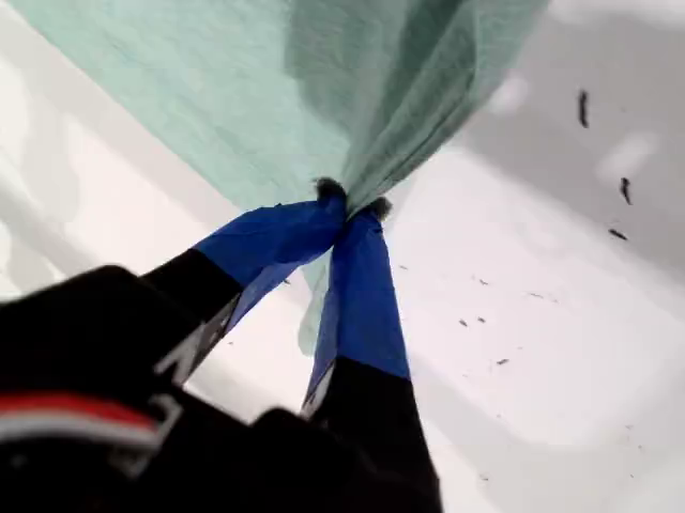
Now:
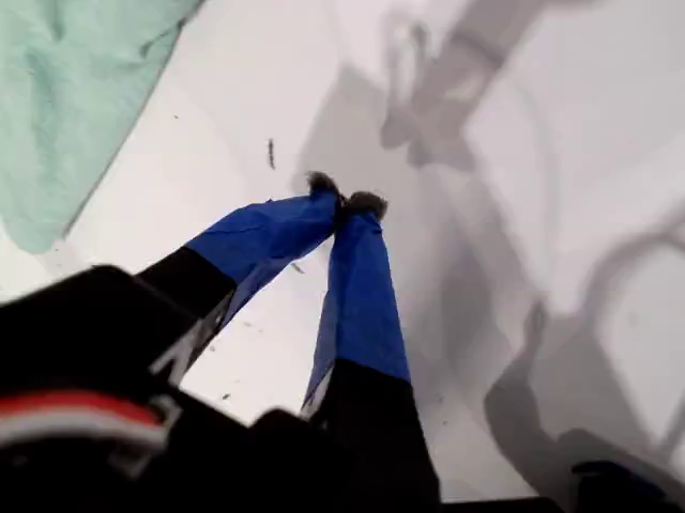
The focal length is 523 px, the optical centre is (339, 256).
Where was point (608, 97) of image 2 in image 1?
out of view
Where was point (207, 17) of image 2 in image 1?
out of view
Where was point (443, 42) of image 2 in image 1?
out of view
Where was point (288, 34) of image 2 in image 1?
out of view
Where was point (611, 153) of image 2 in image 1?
out of view
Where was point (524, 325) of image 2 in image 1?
out of view
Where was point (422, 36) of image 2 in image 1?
out of view
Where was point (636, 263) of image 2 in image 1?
out of view
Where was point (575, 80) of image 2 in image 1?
out of view
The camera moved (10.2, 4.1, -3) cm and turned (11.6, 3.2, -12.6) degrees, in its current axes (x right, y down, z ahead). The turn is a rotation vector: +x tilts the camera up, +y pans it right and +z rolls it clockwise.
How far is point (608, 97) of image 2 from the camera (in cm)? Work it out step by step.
In image 1: out of view, so can't triangulate
Estimated depth ≈ 13.8 cm
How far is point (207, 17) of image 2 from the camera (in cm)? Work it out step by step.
In image 1: out of view, so can't triangulate
Estimated depth ≈ 19.3 cm
